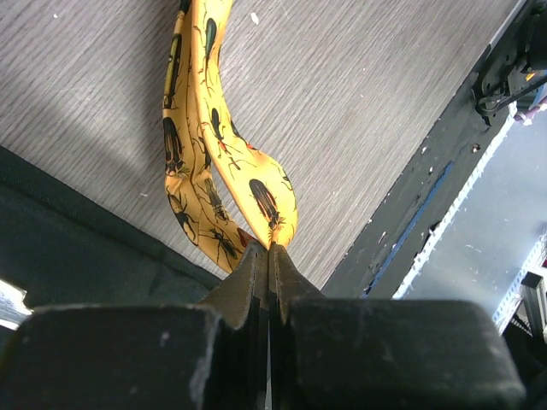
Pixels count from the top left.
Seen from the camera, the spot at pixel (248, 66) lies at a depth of 7 inches.
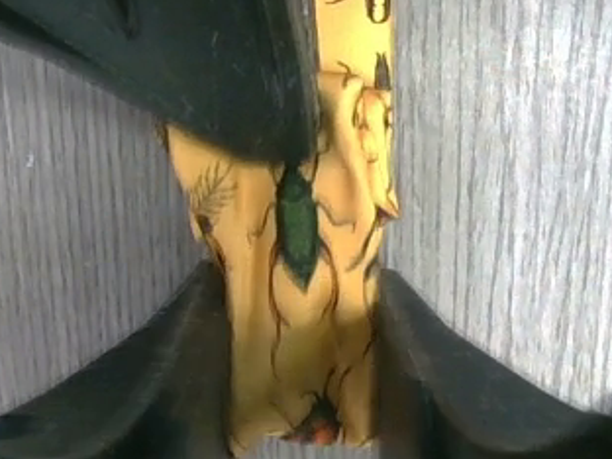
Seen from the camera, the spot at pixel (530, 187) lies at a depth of 6 inches.
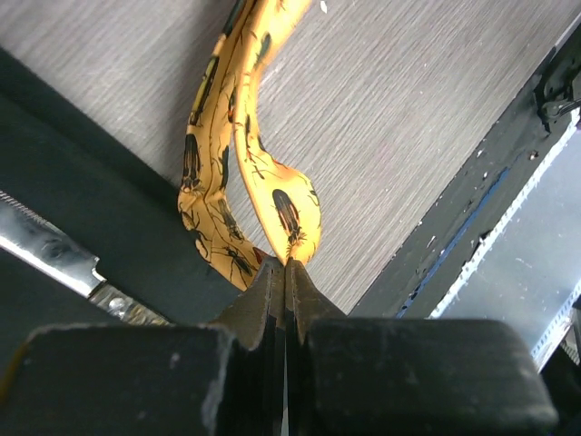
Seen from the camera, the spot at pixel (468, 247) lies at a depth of 14 inches.
